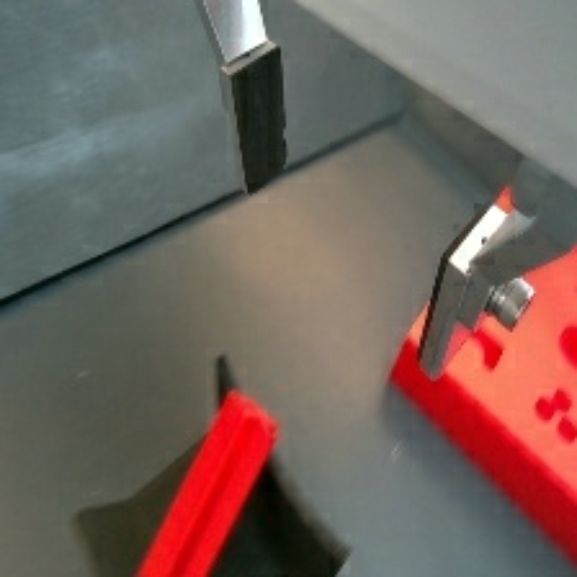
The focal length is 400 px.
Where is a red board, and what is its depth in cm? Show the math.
Position in the image: (199, 521)
Endpoints: (176, 496), (233, 525)
Size in pixels = √((233 − 176)² + (525 − 496)²) = 64 px
Actual size ≈ 3.8 cm
Distance = focal length × actual size / size in pixels = 400 × 3.8 / 64 = 23.8 cm
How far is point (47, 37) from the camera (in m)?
0.330
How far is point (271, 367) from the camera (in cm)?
34.8
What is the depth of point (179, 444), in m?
0.301
